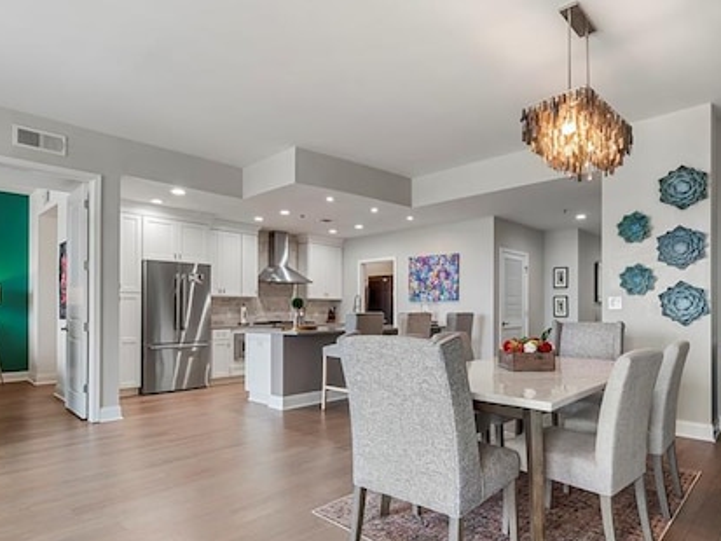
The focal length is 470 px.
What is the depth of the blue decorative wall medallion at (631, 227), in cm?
408.2
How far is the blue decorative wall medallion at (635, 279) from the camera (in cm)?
406.6
